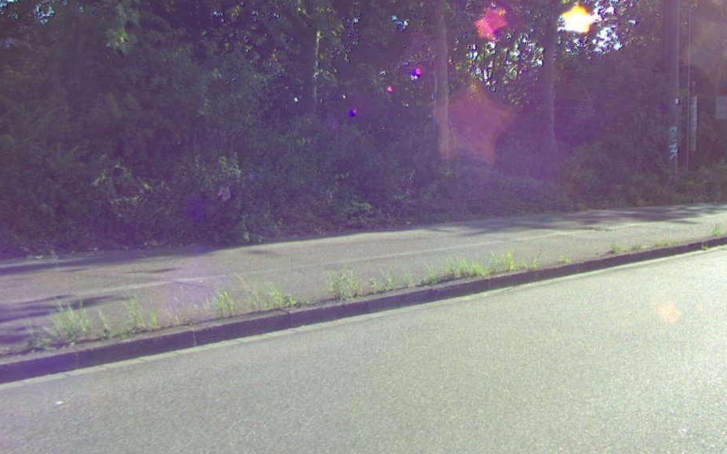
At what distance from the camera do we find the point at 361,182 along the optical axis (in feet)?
47.3

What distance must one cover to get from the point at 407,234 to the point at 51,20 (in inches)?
242

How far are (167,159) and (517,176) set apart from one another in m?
8.41

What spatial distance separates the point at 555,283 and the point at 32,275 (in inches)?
226

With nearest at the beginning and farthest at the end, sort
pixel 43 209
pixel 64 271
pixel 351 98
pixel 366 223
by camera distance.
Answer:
pixel 64 271
pixel 43 209
pixel 366 223
pixel 351 98

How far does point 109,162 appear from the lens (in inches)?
385

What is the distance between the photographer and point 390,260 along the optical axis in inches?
378

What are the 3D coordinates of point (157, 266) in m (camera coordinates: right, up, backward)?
(-2.27, -0.42, -8.53)

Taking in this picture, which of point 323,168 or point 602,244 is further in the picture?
point 323,168

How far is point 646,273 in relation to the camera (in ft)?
33.6

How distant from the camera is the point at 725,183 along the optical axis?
2491 cm

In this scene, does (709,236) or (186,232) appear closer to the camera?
(186,232)

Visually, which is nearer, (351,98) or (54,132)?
(54,132)

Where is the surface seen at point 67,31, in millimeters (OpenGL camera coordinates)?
(-4402, 2785, -11118)

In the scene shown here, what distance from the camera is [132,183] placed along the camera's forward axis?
32.7 ft

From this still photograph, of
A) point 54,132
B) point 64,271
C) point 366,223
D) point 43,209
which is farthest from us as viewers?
point 366,223

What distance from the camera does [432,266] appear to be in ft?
29.3

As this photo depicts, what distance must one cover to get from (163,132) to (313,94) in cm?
1314

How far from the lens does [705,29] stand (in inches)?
1576

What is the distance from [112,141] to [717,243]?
9.88 metres

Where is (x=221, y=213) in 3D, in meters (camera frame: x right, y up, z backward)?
(-1.98, 0.17, -10.83)

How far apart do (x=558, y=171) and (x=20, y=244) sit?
13.8m

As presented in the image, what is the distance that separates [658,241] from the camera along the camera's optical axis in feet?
41.0
